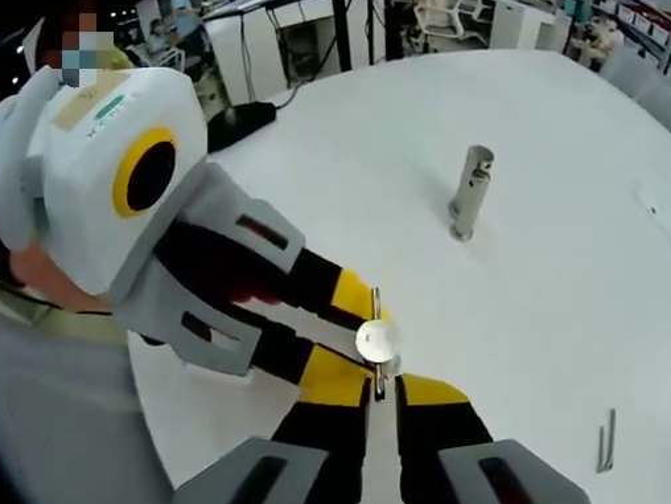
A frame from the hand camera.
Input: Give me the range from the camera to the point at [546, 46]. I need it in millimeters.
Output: Roughly 1941mm.
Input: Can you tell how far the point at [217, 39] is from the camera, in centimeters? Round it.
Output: The camera is 123cm from the point at [217, 39].
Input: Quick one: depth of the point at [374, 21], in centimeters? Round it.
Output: Roughly 149cm.
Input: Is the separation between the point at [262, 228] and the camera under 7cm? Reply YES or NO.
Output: NO.
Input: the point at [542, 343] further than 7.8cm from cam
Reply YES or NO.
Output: YES.
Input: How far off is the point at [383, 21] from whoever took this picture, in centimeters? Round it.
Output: Estimated at 157cm.
